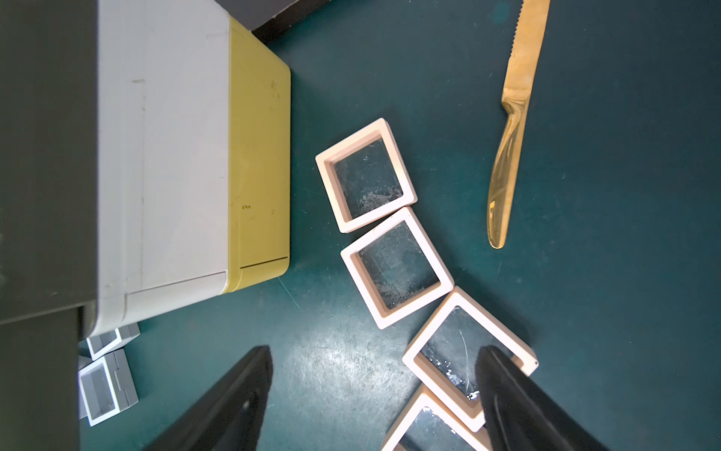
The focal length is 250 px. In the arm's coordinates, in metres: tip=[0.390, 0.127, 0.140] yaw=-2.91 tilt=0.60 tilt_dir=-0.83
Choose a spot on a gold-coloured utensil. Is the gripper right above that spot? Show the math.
Gold-coloured utensil: at (509, 143)
Where the gripper would land: (418, 297)
Offset right in the image ≈ 0.069 m
Offset up in the image ≈ 0.112 m
Image right, in the arm's axes = (cos(yaw), sin(yaw)) = (cos(-2.91), sin(-2.91)) = (-0.973, -0.230)
Image up, in the arm's axes = (-sin(yaw), cos(yaw)) = (0.230, -0.973)
Move = offset right × image right + offset up × image up = 0.069 × (-0.973, -0.230) + 0.112 × (0.230, -0.973) = (-0.041, -0.125) m
Target = tip + move = (0.390, 0.127) + (-0.041, -0.125) = (0.349, 0.002) m
Length of the move = √((-0.041)² + (-0.125)²) = 0.132 m
Lined up (within 0.02 m)? 0.132 ≥ 0.02, so no
